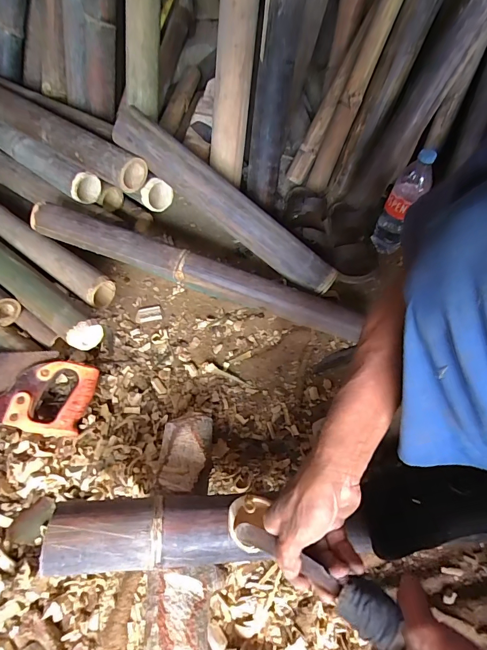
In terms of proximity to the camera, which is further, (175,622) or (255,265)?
(255,265)

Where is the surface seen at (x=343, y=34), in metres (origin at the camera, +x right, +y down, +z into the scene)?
(0.249, -0.719, 0.931)

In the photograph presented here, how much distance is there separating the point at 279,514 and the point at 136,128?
650 mm

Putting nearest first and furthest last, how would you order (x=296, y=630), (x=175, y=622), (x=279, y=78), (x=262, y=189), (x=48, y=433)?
1. (x=175, y=622)
2. (x=296, y=630)
3. (x=48, y=433)
4. (x=279, y=78)
5. (x=262, y=189)

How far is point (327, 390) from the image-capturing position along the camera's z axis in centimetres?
66.9

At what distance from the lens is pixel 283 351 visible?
707mm

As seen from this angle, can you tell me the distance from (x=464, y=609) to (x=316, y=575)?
26.1cm

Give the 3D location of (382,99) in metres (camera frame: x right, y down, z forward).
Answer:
(0.318, -0.514, 0.858)

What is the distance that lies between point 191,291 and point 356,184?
1.599ft

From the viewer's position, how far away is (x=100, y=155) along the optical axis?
67.8 centimetres

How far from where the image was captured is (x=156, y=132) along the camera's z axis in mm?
668

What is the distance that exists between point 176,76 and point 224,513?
3.840 feet

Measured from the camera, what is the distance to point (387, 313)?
40.3 cm

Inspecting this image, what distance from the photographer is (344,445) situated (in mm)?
365

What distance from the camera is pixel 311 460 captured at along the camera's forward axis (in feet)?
1.197

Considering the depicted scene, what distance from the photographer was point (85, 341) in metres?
0.613

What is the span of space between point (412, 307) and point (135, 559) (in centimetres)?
38.9

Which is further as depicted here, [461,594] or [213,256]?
[213,256]

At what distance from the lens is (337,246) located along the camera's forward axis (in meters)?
0.833

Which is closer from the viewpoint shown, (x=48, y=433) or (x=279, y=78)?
(x=48, y=433)

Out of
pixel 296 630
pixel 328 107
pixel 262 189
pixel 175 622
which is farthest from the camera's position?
pixel 328 107

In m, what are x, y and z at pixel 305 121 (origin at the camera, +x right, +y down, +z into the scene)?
(0.186, -0.614, 1.134)

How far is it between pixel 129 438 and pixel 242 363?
0.752 feet
